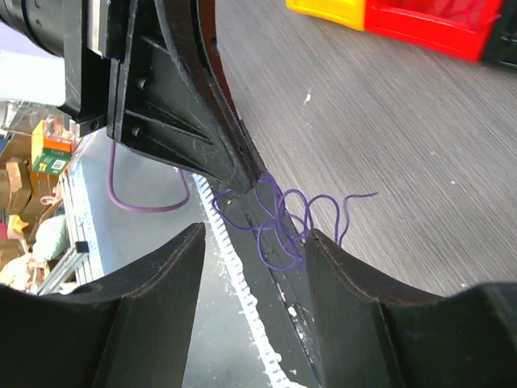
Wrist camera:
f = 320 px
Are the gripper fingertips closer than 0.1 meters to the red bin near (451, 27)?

No

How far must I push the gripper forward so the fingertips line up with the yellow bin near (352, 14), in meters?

0.282

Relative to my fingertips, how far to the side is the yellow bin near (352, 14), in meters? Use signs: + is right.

0.101

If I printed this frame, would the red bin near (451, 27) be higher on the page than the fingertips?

Yes

